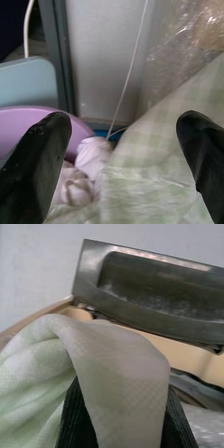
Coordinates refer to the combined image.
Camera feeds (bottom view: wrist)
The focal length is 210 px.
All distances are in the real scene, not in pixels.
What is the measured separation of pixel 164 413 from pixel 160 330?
18.42 inches

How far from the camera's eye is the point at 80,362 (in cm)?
6.3

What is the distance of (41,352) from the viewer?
81mm

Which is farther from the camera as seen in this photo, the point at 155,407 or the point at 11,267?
the point at 11,267

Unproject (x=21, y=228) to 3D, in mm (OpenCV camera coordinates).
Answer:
(-290, -346, 648)

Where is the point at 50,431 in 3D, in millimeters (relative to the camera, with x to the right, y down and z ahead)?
(-25, 39, 85)

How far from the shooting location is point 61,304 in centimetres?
47.5

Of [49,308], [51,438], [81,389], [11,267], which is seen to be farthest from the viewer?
[11,267]

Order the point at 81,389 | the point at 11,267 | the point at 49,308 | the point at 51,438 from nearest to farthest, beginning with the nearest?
the point at 81,389 → the point at 51,438 → the point at 49,308 → the point at 11,267

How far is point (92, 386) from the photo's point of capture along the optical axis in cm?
6.1

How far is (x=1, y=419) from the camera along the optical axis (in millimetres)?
90

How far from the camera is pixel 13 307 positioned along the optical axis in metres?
0.76

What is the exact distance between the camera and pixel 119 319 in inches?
20.44

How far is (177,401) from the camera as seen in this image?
6.7cm

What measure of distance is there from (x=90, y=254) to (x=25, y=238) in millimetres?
308

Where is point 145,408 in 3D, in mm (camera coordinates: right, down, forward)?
(9, 21, 62)

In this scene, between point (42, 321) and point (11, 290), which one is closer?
point (42, 321)

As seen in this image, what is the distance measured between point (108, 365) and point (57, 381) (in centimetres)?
3.3

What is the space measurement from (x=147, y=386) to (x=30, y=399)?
0.179ft

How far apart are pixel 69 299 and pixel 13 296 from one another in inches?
13.66

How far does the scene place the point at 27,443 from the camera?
3.47 inches

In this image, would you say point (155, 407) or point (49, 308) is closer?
point (155, 407)
